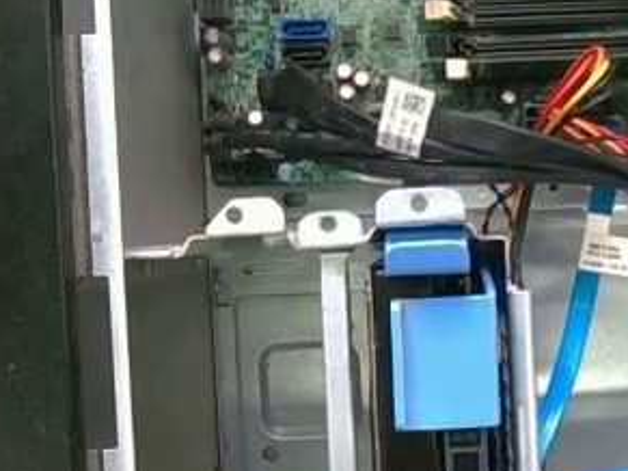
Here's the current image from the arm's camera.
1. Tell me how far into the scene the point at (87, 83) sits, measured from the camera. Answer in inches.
6.5 inches
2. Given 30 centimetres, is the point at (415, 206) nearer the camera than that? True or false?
True
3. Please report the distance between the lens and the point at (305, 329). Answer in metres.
0.326 metres
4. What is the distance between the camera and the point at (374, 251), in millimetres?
176 millimetres
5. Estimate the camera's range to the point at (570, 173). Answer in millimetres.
237 millimetres
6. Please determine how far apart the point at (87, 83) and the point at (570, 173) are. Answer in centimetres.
13.5 centimetres
